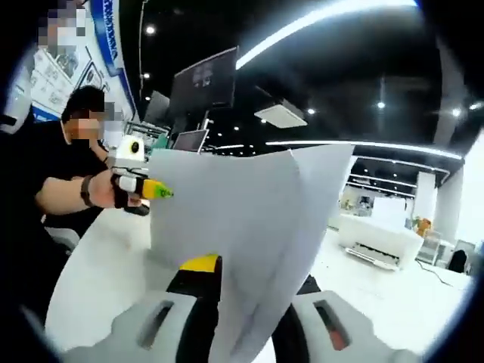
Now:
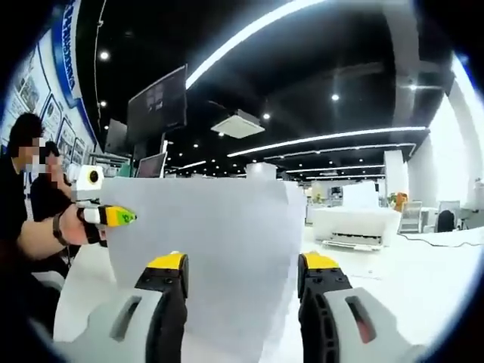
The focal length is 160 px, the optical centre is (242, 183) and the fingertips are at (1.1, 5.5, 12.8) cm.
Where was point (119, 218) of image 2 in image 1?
[155, 192]
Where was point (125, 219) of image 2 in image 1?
[161, 194]
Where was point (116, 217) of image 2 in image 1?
[152, 190]
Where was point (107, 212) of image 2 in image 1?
[144, 183]
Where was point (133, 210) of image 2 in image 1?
[170, 186]
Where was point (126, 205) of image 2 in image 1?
[163, 179]
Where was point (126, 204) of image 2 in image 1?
[163, 178]
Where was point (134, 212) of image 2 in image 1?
[171, 188]
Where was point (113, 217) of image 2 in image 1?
[150, 189]
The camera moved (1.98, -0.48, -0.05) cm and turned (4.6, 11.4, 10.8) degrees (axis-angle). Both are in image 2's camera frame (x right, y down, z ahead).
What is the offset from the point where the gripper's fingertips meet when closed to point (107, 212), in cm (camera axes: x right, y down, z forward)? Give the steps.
In image 1: (144, 183)
Lens distortion: too large to triangulate
Estimated depth ~ 16.1 cm
Right of the camera ~ -19.0 cm
Down from the camera ~ 4.0 cm
From the fingertips = (right, down, depth) - fingertips = (-19.0, 4.0, 16.1) - (1.1, 5.5, 12.8) = (-20.1, -1.5, 3.3) cm
Would closing now pinch that exact spot? no
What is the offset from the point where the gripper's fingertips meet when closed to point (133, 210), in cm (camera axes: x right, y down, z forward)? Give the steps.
In image 1: (170, 186)
Lens distortion: too large to triangulate
Estimated depth ~ 17.9 cm
Right of the camera ~ -14.9 cm
Down from the camera ~ 3.7 cm
From the fingertips = (right, down, depth) - fingertips = (-14.9, 3.7, 17.9) - (1.1, 5.5, 12.8) = (-16.0, -1.8, 5.1) cm
Would closing now pinch that exact spot? no
